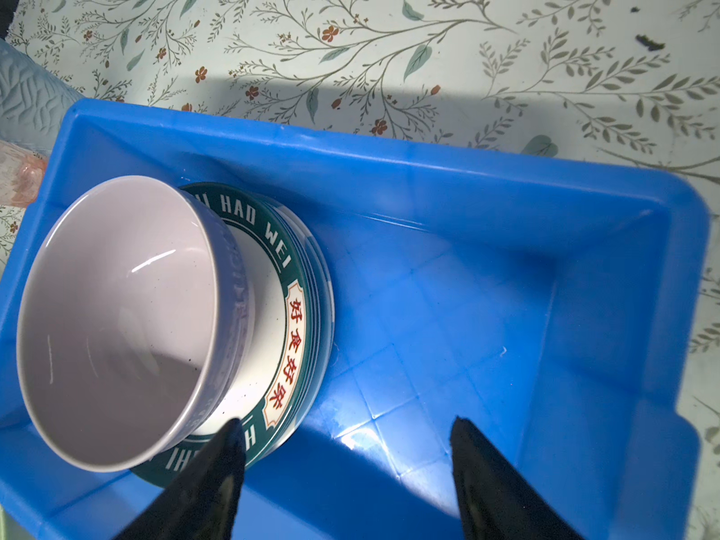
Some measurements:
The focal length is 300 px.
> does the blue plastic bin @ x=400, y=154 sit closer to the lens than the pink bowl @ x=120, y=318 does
Yes
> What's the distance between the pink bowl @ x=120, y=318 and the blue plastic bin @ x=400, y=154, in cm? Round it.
23
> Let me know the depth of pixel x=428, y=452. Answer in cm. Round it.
20
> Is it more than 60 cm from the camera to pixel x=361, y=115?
No
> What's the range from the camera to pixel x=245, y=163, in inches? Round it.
8
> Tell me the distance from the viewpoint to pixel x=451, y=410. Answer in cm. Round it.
20
